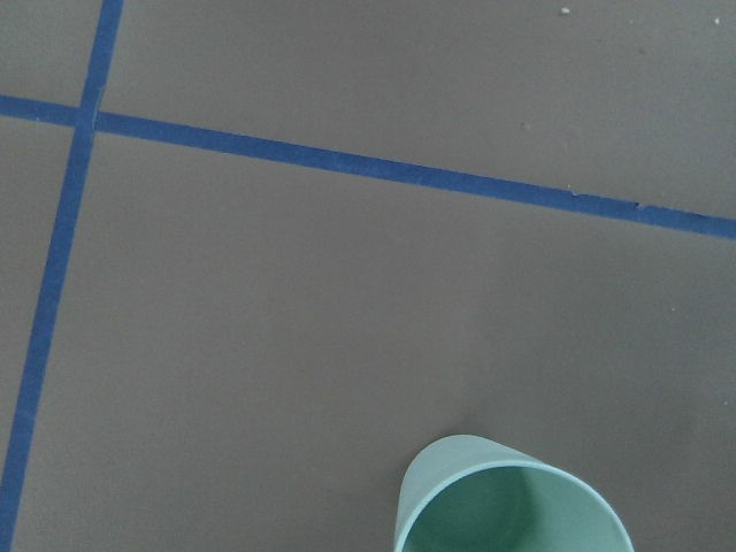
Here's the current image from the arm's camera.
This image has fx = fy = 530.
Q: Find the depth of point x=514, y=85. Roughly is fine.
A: Roughly 10 inches
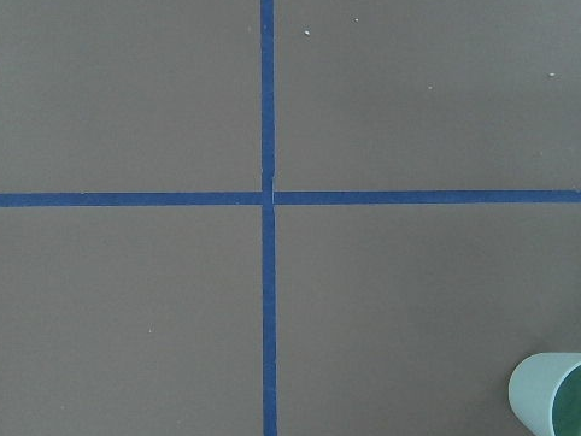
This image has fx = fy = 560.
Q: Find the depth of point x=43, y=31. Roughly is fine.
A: Roughly 17 inches
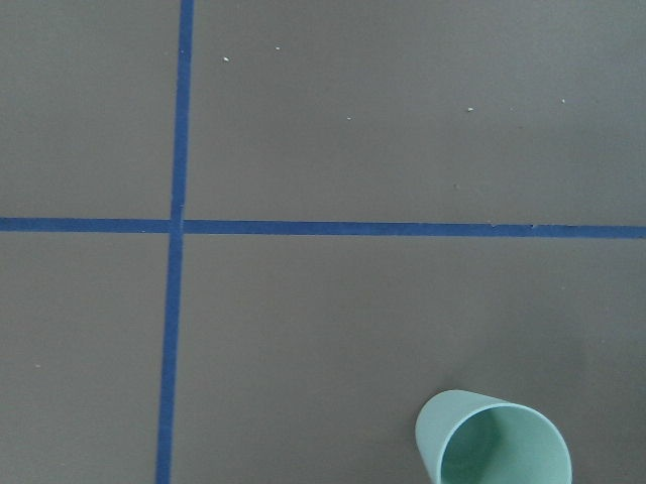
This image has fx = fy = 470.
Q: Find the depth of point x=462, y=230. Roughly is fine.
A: Roughly 14 inches
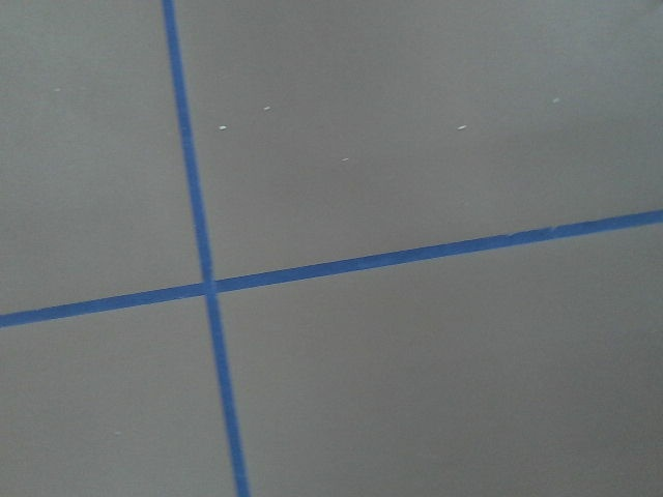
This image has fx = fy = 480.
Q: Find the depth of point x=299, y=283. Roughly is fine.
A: Roughly 14 inches
